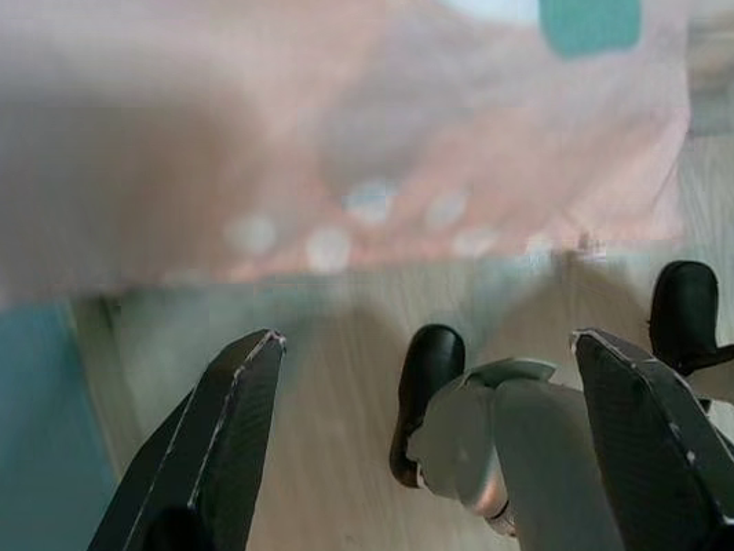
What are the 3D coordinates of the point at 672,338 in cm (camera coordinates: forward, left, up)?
(59.9, -33.4, -6.9)

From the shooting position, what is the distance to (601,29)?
147mm

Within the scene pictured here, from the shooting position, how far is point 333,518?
645mm

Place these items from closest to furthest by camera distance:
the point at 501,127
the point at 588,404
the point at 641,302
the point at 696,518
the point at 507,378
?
the point at 696,518
the point at 588,404
the point at 501,127
the point at 507,378
the point at 641,302

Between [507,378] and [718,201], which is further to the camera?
[718,201]

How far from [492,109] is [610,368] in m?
0.083

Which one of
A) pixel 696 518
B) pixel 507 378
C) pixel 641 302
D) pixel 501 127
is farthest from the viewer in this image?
pixel 641 302

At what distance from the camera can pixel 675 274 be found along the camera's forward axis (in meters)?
0.613

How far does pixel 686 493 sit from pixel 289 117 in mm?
114

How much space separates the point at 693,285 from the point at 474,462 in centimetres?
43.4

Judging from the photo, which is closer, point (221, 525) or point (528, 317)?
point (221, 525)

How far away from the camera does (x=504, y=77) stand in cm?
14.5

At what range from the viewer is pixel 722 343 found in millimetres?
660

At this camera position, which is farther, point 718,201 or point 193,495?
point 718,201

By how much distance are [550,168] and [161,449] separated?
14.2 cm

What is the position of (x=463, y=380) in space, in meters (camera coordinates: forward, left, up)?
(0.395, -0.068, -0.074)

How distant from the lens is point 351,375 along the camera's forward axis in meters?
0.637

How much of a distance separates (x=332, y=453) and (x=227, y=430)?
1.927 feet

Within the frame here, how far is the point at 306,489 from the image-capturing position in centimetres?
64.5

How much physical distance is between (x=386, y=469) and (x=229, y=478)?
0.591 m

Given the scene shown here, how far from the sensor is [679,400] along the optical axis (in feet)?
0.268

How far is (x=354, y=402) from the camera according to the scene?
2.093ft

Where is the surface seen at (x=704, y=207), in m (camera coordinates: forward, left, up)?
(0.647, -0.402, 0.081)
